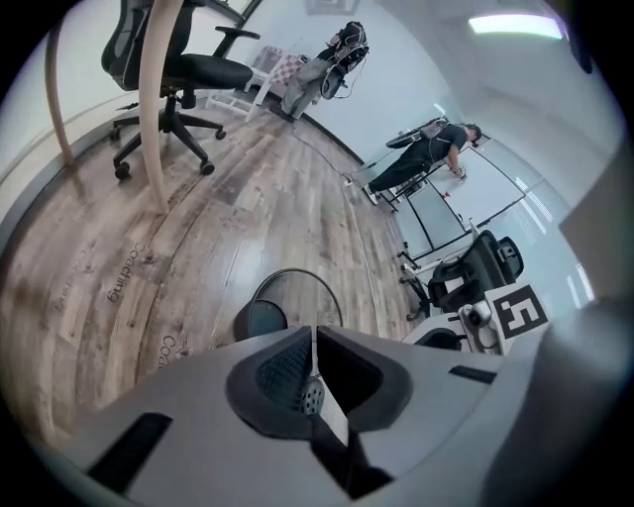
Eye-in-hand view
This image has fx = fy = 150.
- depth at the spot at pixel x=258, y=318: 46.5 cm
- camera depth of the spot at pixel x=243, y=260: 53.9 cm
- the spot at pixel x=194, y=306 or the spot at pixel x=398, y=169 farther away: The spot at pixel x=398, y=169
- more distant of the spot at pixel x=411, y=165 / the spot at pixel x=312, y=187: The spot at pixel x=411, y=165
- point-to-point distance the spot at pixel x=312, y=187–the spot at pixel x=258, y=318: 100.5 cm
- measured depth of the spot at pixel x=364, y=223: 144.0 cm
